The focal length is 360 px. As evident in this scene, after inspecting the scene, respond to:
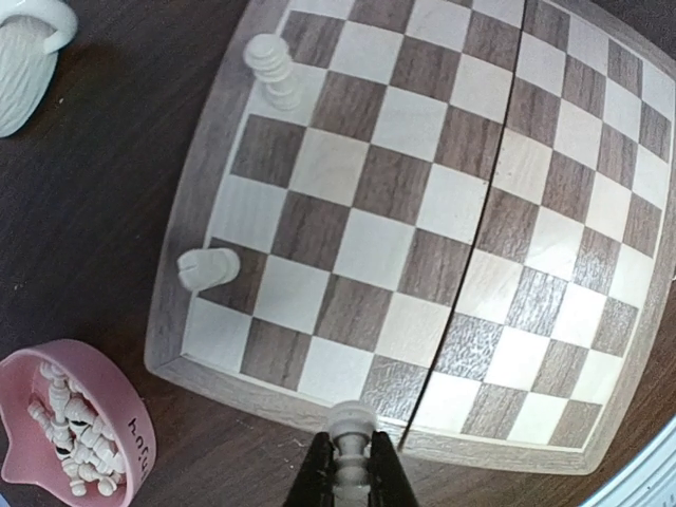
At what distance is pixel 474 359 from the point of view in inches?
6.37

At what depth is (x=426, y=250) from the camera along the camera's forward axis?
0.158 m

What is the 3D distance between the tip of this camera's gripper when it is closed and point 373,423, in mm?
10

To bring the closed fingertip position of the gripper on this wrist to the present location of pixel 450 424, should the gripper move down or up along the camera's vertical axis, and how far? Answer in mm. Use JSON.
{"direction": "down", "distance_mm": 29}

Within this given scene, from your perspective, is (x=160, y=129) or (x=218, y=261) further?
(x=160, y=129)

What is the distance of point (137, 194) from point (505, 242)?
20.3cm

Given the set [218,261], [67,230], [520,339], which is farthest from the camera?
[67,230]

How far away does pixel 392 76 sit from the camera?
0.152 m

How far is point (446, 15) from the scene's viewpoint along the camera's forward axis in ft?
0.485

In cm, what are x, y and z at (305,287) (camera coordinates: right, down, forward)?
(-1.9, 1.1, 16.1)

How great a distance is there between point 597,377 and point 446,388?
0.095 meters

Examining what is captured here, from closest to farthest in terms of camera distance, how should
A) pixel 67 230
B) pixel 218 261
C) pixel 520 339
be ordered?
pixel 218 261 → pixel 520 339 → pixel 67 230

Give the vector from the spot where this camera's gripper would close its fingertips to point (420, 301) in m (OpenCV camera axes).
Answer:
(0.032, -0.036, 0.067)

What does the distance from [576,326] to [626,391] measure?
6.9 cm

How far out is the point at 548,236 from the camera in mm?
156

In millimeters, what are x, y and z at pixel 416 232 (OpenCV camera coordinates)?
(31, -14, 157)

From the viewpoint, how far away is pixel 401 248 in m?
0.158

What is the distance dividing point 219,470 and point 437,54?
27.5 cm

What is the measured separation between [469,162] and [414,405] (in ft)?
0.392

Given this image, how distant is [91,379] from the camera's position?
0.535 ft

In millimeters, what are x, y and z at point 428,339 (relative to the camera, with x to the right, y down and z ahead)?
(38, 36, 161)

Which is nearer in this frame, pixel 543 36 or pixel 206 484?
pixel 543 36

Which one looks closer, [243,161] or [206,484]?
[243,161]

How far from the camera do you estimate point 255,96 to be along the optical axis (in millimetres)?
154

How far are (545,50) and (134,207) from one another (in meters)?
0.250

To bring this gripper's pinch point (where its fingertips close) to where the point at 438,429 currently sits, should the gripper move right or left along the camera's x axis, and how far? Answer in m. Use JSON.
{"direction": "right", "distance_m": 0.046}

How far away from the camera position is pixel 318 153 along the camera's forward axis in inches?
6.13
